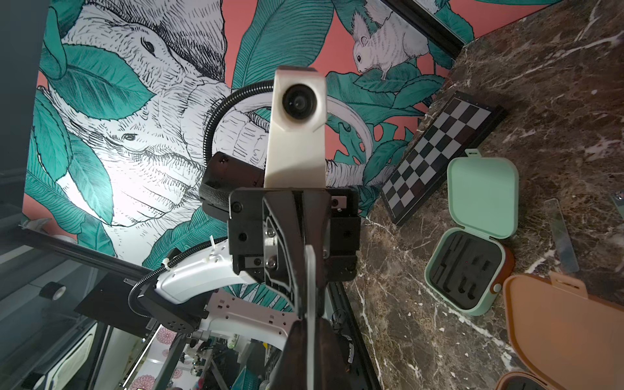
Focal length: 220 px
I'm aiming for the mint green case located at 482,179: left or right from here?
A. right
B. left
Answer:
A. right
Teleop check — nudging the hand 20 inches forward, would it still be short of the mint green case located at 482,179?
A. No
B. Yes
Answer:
A. No
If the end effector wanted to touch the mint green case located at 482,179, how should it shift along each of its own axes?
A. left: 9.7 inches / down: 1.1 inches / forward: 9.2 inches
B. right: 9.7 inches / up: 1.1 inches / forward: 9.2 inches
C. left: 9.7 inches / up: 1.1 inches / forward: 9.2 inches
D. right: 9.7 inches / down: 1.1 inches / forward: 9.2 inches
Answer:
D. right: 9.7 inches / down: 1.1 inches / forward: 9.2 inches
